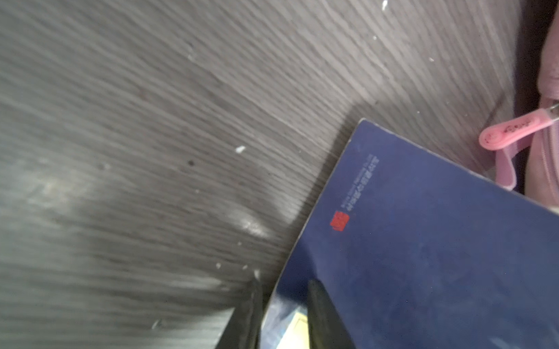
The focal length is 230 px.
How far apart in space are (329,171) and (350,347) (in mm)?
54

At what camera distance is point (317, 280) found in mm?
92

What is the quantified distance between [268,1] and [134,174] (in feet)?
0.192

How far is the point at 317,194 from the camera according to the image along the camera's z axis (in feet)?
0.309

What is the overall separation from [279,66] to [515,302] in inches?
3.76

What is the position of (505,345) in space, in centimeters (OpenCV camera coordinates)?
(6.6, 4.7, 6.8)

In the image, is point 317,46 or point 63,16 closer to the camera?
point 63,16

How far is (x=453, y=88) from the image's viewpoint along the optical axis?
0.369 ft

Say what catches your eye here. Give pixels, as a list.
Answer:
- blue book [443, 252]

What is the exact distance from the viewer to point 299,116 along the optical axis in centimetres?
7.9

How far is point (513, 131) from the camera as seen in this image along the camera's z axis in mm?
124

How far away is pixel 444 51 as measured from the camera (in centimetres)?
10.1

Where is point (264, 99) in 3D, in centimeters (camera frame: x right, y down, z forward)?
(-0.5, -2.2, 7.2)

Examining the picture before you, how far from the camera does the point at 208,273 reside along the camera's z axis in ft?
0.272

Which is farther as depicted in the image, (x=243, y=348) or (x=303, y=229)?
(x=303, y=229)

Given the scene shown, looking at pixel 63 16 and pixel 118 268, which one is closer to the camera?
pixel 63 16

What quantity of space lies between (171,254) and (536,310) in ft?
0.354

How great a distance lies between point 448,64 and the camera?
0.105m
